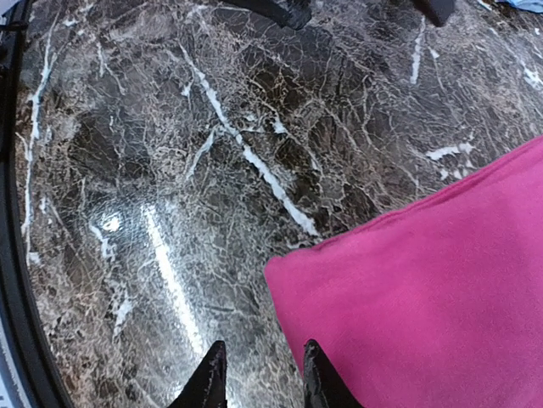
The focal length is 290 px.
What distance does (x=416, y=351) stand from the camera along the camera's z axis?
0.11 metres

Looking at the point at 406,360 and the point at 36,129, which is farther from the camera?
the point at 36,129

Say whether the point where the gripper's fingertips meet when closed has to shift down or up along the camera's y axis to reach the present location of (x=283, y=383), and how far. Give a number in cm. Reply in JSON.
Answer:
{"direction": "down", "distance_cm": 5.0}

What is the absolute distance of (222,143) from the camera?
17.6cm

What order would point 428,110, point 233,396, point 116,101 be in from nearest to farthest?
point 233,396, point 428,110, point 116,101

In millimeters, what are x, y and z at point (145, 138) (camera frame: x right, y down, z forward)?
(-80, -45, 182)

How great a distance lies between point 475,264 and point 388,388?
0.238ft

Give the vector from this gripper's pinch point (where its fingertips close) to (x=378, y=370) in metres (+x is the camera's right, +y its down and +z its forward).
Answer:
(0.051, 0.022, 0.016)

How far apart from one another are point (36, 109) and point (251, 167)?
0.716 feet

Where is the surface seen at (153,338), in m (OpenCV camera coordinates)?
(-0.067, 0.082, 0.156)

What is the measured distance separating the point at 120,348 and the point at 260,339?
0.304 feet

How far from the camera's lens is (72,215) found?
0.582ft

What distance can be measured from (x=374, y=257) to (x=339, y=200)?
0.05m

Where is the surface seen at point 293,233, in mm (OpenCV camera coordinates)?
(17, 16, 161)

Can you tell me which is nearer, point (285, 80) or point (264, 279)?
point (264, 279)

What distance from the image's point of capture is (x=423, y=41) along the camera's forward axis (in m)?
0.18

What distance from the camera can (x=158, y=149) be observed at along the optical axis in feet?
0.59

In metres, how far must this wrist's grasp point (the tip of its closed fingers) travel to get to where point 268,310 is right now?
0.06

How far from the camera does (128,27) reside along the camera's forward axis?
209 mm

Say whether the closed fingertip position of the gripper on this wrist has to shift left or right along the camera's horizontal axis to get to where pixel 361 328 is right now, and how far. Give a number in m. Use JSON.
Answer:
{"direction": "right", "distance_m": 0.042}

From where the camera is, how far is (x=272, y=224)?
0.536ft

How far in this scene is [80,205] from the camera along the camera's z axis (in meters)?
0.18

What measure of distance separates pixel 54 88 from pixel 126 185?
0.14 m

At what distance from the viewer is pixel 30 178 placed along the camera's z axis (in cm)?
18.9

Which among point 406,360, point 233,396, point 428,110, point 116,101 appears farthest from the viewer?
point 116,101

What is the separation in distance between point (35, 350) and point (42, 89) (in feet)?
0.76

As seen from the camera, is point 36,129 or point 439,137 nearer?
point 439,137
